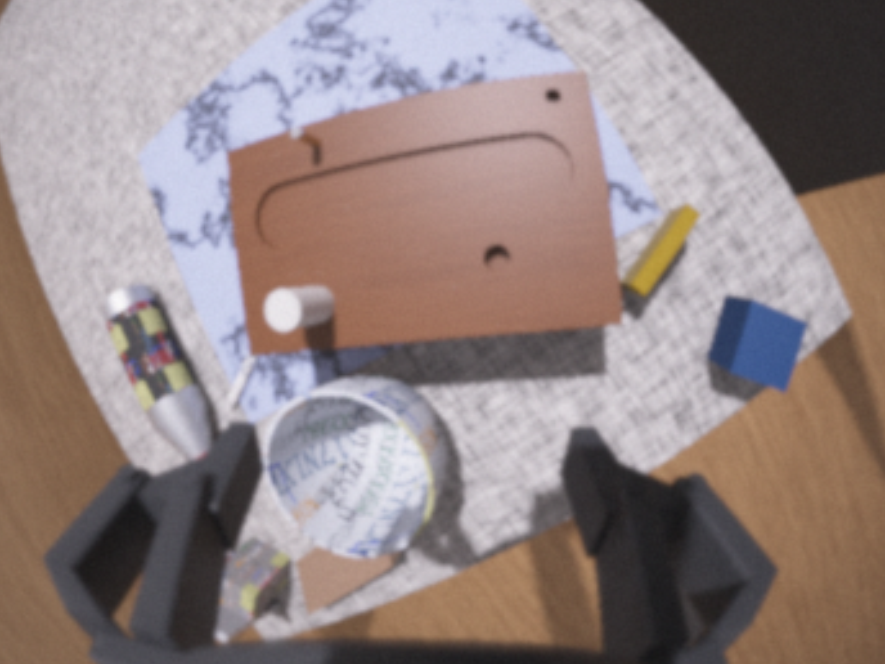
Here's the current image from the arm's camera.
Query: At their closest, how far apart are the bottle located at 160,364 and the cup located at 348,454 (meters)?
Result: 0.096
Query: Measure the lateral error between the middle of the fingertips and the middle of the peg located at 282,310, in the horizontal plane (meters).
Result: 0.082
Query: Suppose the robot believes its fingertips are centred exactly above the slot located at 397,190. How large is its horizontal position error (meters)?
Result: 0.086
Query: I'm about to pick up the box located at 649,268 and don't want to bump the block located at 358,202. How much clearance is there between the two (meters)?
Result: 0.013
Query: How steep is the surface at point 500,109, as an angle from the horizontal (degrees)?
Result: 0
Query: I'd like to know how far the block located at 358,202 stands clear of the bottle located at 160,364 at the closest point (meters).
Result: 0.111
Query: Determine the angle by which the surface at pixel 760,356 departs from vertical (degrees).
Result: 90
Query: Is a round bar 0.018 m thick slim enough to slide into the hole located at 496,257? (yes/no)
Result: no
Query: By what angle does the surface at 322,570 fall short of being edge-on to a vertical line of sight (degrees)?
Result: 48
